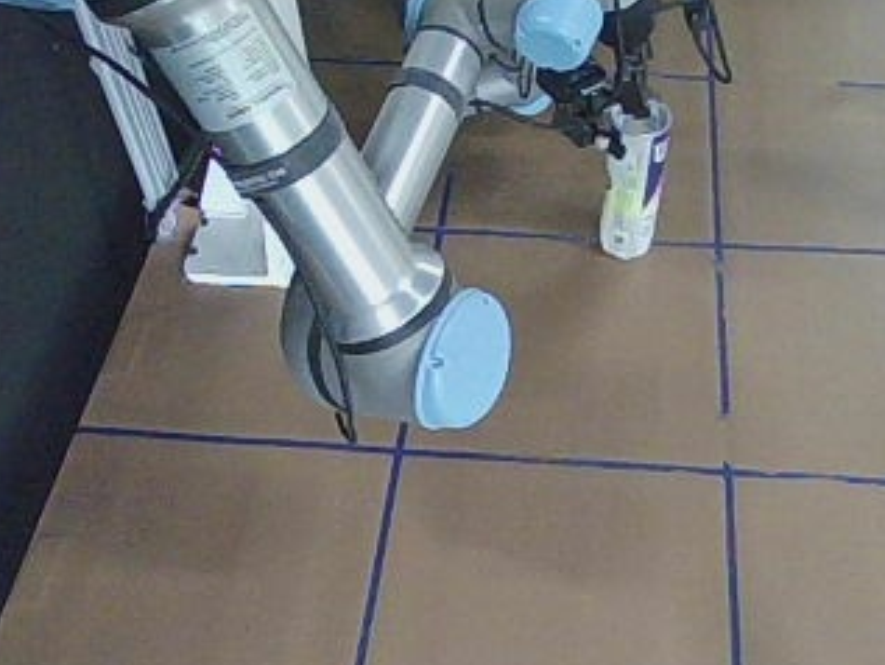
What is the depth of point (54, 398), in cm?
139.1
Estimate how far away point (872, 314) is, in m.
1.390
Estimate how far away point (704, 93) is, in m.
1.674
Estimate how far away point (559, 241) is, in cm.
146.8
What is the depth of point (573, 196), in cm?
152.3
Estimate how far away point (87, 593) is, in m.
1.134
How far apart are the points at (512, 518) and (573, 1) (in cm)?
54.3
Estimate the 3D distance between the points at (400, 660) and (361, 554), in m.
0.141
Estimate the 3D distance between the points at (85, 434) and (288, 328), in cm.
48.2
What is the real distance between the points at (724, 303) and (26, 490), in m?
0.950
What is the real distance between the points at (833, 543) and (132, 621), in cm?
78.6
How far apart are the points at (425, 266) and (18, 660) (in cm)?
64.4
